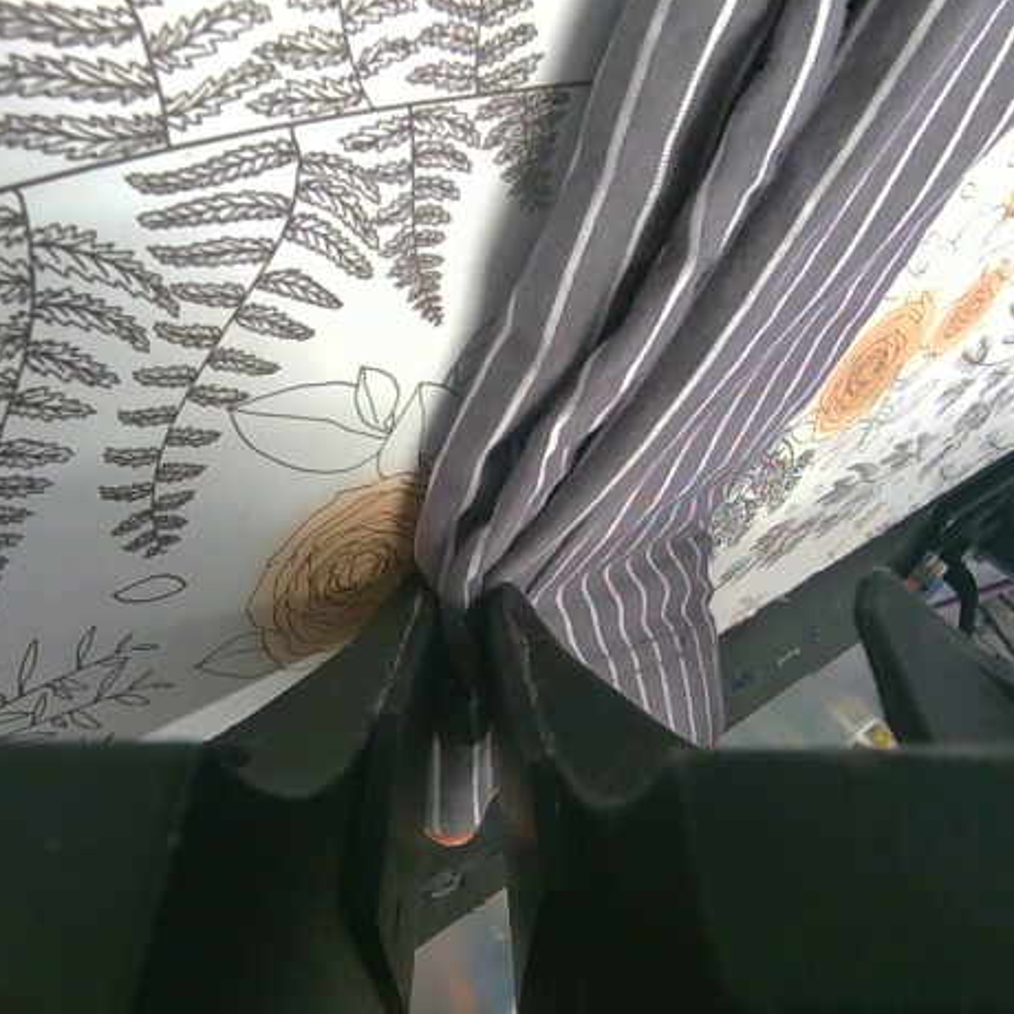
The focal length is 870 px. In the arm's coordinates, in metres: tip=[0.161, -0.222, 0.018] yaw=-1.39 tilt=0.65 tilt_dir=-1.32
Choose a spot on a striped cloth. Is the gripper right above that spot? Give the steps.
Striped cloth: pixel (790, 109)
Going straight down, the gripper lands at: (440, 576)
Gap right in the picture ≈ 0.041 m
Gap up in the picture ≈ 0.077 m
Picture right, in the arm's axes = (cos(yaw), sin(yaw)) = (cos(-1.39), sin(-1.39)) = (0.180, -0.984)
Picture up, in the arm's axes = (-sin(yaw), cos(yaw)) = (0.984, 0.180)
Move = gap right × picture right + gap up × picture up = 0.041 × (0.180, -0.984) + 0.077 × (0.984, 0.180) = (0.083, -0.026) m
Target = tip + move = (0.161, -0.222) + (0.083, -0.026) = (0.244, -0.248) m
Length of the move = √(0.083² + (-0.026)²) = 0.087 m
Lined up (within 0.02 m)? 0.087 ≥ 0.02, so no
